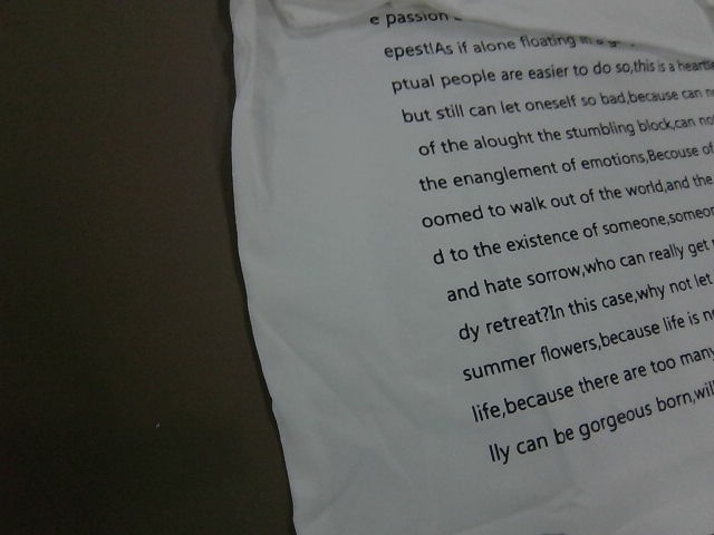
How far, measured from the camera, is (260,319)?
0.263 metres

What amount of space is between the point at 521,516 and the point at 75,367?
0.236 metres

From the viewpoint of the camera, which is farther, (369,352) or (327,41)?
(327,41)

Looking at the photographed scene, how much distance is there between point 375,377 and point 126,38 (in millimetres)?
227

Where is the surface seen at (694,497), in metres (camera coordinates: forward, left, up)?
(0.301, -0.197, -0.133)

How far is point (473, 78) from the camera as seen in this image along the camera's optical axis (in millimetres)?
328

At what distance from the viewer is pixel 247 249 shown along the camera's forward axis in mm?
270

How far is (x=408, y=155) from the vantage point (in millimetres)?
305

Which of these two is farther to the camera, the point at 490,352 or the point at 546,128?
the point at 546,128

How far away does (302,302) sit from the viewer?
270 millimetres

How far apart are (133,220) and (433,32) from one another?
0.710 feet

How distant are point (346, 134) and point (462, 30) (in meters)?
0.114

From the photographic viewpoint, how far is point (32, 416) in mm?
230

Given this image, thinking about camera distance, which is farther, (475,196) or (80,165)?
(475,196)

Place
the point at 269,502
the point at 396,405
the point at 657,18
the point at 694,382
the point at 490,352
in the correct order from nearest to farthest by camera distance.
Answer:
the point at 269,502 < the point at 396,405 < the point at 490,352 < the point at 694,382 < the point at 657,18

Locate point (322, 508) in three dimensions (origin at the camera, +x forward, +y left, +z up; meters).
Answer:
(0.251, 0.017, -0.115)

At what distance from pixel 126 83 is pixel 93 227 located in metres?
0.082

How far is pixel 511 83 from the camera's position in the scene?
1.097 feet

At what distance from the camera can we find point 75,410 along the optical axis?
235 millimetres

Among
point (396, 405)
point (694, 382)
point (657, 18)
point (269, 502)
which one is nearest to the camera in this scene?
point (269, 502)

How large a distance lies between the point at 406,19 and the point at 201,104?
0.466 feet

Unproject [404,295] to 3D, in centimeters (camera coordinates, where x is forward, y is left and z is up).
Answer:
(28.5, -2.6, -1.4)

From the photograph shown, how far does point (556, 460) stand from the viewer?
11.23 inches
